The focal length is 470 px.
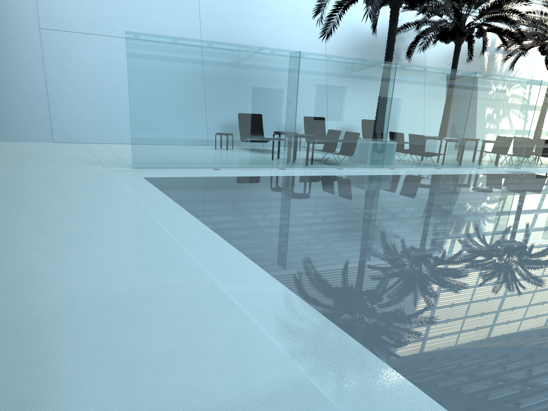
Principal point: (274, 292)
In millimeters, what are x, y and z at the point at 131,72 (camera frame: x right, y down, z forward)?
(-2905, -4477, 9502)

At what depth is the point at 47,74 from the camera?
46.6 ft

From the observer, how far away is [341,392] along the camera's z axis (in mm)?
2561

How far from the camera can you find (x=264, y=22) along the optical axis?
55.4 feet

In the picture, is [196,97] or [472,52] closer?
[196,97]

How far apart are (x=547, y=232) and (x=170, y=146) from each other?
759cm

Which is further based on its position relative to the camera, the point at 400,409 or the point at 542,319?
the point at 542,319

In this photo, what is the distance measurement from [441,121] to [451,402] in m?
12.7

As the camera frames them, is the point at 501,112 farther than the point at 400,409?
Yes

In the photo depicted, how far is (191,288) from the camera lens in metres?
3.81

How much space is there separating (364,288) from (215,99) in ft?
25.8

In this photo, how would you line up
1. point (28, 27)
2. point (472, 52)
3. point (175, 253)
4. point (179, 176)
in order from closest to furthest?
point (175, 253)
point (179, 176)
point (28, 27)
point (472, 52)

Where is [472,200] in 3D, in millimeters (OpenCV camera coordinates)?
(3818, -1765, 8960)

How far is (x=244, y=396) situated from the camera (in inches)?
96.1

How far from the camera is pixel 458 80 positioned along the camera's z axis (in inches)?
514

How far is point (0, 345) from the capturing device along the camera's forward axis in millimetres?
2784

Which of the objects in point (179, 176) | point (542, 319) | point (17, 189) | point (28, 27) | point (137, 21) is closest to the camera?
point (542, 319)

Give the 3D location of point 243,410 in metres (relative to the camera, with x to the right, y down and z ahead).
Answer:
(-0.15, 0.59, 2.33)

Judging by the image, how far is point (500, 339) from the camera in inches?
132

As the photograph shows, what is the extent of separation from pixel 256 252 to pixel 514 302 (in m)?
2.52

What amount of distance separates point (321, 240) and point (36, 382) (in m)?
3.80

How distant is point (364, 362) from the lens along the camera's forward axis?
9.56ft

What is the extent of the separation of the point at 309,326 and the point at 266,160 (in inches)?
347
